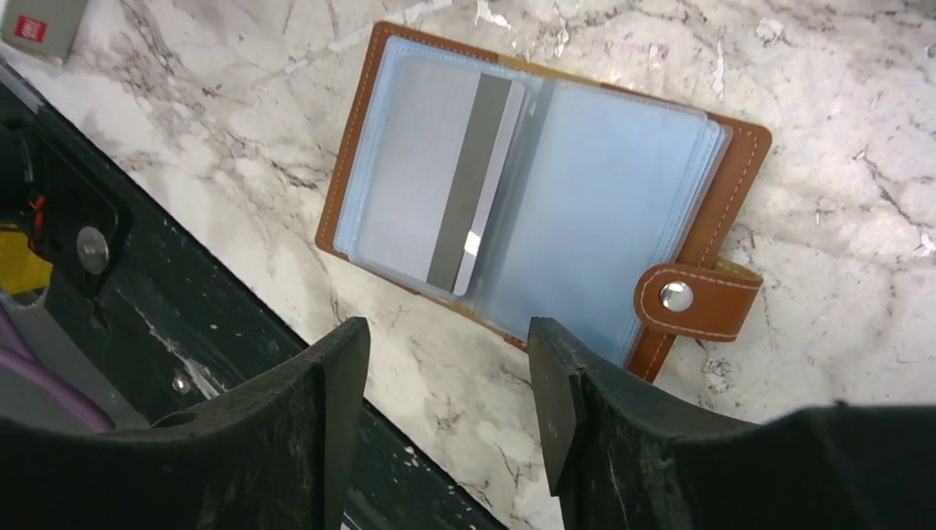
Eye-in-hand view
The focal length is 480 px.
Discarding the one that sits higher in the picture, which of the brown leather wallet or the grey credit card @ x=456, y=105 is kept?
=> the brown leather wallet
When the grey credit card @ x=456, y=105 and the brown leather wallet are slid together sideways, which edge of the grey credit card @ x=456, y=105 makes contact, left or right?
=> right
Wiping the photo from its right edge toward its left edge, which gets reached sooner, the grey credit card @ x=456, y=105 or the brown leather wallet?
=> the brown leather wallet
